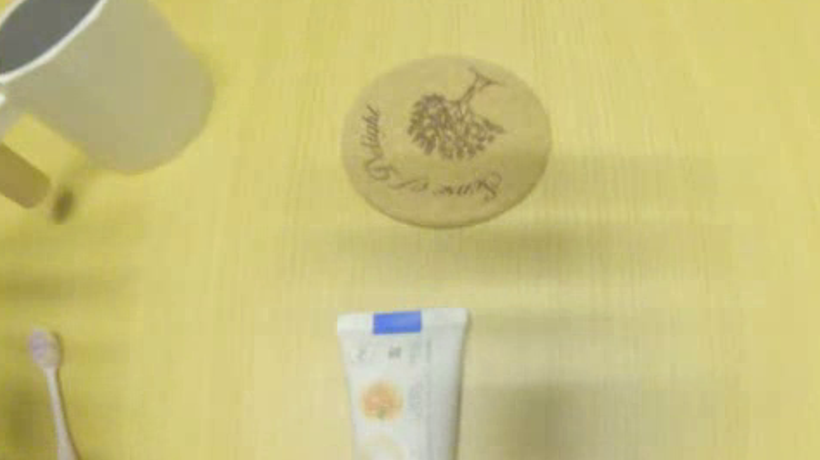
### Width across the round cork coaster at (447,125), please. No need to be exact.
10cm

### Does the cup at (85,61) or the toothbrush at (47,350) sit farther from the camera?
The toothbrush

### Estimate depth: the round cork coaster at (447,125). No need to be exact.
25cm

